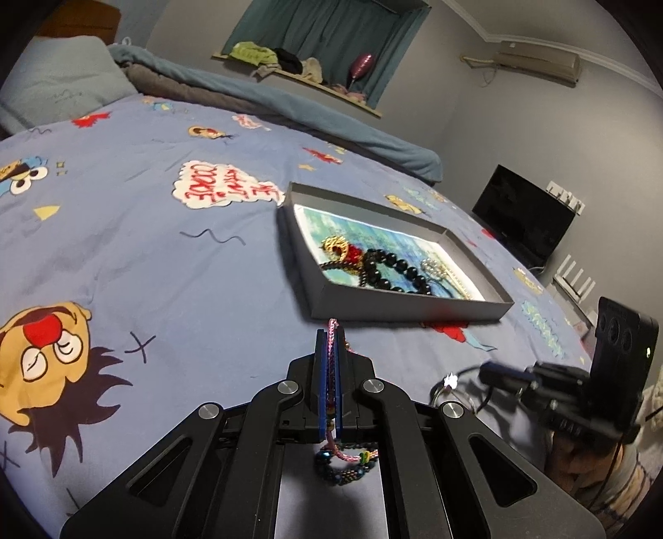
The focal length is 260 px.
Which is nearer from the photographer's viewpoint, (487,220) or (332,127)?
(332,127)

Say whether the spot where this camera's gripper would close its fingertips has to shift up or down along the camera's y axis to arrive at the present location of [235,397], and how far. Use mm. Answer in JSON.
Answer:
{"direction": "down", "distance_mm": 26}

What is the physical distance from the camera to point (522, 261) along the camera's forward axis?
4.253ft

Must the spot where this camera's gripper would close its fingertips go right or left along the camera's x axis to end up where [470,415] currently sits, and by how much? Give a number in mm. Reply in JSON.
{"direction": "right", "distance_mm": 44}

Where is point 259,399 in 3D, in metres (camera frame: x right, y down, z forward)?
(-0.022, 0.039, 0.070)

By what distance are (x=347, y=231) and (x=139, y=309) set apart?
0.845 feet

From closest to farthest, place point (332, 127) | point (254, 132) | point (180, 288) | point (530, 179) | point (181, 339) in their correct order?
point (181, 339)
point (180, 288)
point (254, 132)
point (332, 127)
point (530, 179)

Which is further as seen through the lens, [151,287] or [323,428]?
[151,287]

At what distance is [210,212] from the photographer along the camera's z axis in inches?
8.89

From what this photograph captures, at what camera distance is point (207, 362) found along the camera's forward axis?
118 mm

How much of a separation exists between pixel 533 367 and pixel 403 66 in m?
2.63

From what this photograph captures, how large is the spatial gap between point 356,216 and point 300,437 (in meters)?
0.33

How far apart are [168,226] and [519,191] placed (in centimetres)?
188.9

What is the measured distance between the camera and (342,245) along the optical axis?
267 mm

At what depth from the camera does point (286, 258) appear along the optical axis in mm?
228

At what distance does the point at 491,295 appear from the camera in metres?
0.33

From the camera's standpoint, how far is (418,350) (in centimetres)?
19.8

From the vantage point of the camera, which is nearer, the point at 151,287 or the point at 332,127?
the point at 151,287

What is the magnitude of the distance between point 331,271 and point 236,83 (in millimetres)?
1049

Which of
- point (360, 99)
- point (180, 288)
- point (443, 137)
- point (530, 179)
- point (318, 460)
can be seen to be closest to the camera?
point (318, 460)

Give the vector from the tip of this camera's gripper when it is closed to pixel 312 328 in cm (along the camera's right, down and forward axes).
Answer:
(-1.3, 0.3, 4.5)

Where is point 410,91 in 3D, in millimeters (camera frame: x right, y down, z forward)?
(770, -1780, 1933)

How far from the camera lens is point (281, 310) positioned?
0.18 meters

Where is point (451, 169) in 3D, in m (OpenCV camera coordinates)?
(1.133, -0.989, 2.086)

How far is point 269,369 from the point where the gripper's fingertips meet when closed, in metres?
0.04

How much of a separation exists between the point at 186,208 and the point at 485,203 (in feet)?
6.29

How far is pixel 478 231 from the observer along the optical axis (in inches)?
32.85
